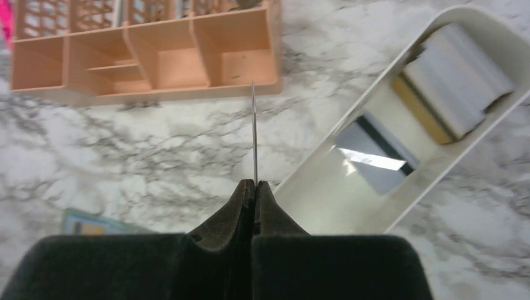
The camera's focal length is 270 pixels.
<question>The length of the dark card is what?</question>
<answer>0.086 m</answer>
<question>Measure the width of the dark card from the image.</question>
<answer>0.055 m</answer>
<question>In three-dimensional space, how far apart are the tray at (325, 194) and the dark card at (371, 156)?</question>
<answer>0.069 m</answer>
